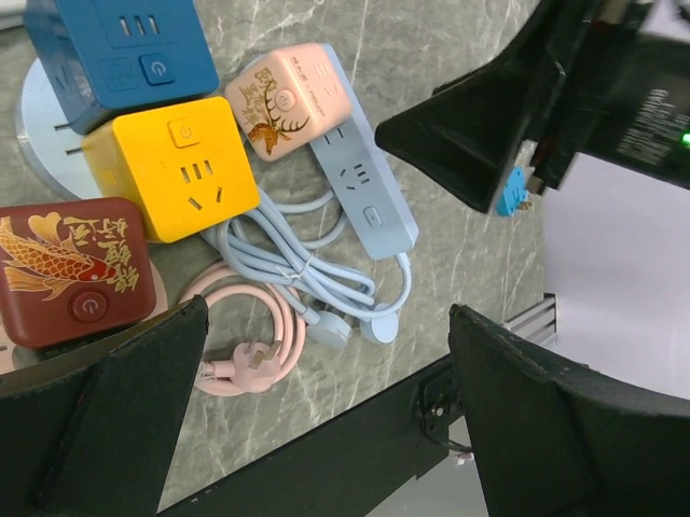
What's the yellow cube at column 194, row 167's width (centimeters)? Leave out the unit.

7.9

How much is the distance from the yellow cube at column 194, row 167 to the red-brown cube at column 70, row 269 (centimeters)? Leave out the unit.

7.1

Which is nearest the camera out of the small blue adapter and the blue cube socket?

blue cube socket

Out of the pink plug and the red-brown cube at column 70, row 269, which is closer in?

red-brown cube

